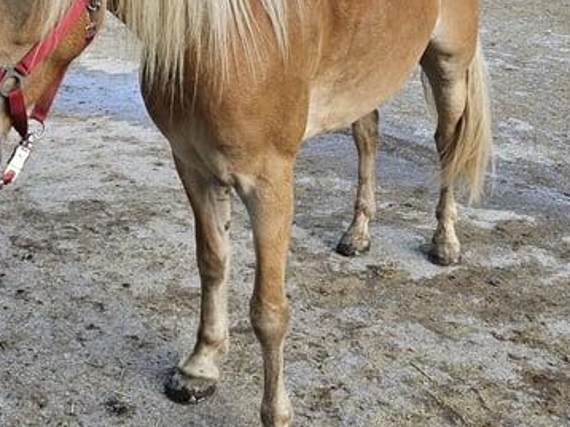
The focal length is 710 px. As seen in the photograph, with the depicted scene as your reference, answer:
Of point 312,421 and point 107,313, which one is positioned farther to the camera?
point 107,313

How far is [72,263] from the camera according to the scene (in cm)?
318

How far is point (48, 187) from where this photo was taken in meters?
3.92

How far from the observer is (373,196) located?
11.0 feet

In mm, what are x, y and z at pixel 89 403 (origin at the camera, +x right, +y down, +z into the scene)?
(-657, 636, 2358)

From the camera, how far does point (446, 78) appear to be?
325 centimetres

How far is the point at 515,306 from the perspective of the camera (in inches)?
116

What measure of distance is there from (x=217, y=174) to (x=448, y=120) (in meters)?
1.69

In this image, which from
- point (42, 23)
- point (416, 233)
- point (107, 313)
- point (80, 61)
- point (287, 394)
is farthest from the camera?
point (80, 61)

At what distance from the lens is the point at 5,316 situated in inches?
110

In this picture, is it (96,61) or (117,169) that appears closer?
(117,169)

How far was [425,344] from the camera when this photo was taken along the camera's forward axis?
270cm

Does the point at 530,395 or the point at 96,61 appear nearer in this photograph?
the point at 530,395

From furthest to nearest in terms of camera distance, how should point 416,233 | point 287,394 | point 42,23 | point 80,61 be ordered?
point 80,61, point 416,233, point 287,394, point 42,23

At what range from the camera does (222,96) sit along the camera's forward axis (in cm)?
182

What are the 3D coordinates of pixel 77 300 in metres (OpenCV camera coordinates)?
(-0.87, 0.36, 2.92)

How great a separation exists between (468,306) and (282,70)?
1479 mm

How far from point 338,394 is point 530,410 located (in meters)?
0.62

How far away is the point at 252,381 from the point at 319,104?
1011 millimetres

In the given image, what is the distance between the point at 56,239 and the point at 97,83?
282 centimetres

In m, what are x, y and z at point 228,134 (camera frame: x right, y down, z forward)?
(-0.15, -0.21, 1.87)

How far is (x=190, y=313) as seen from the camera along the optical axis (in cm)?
289

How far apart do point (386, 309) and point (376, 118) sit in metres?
1.00
